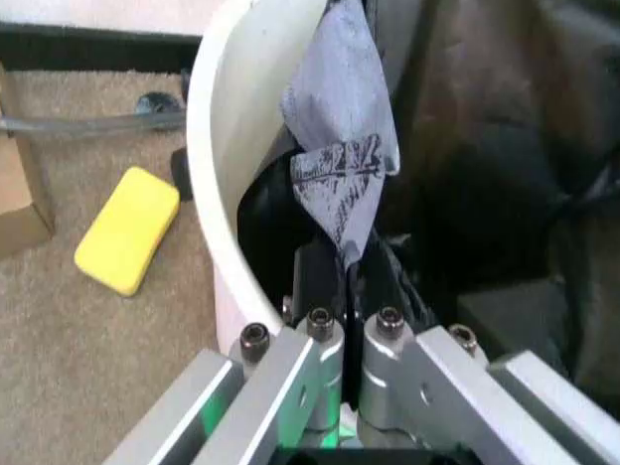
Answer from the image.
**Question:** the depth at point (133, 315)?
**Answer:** approx. 36.9 cm

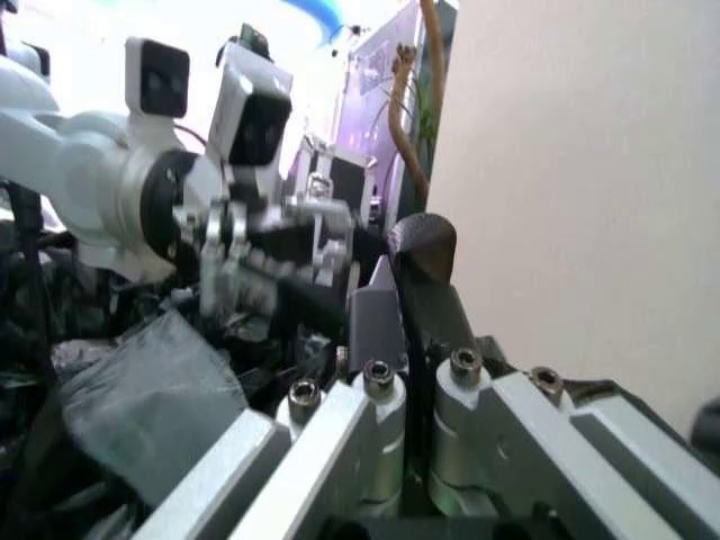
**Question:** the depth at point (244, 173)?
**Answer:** approx. 24.4 cm

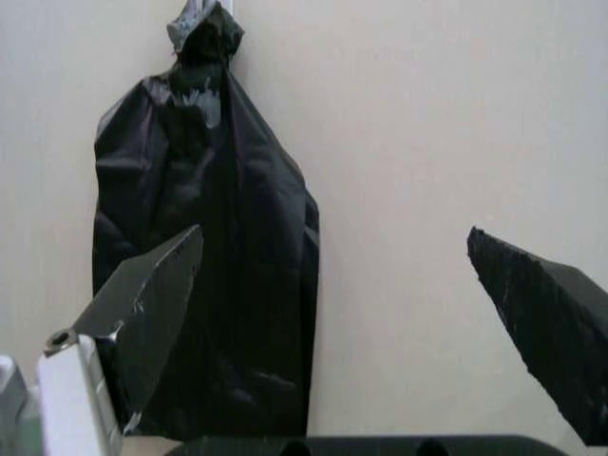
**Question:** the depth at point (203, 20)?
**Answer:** approx. 32.4 cm

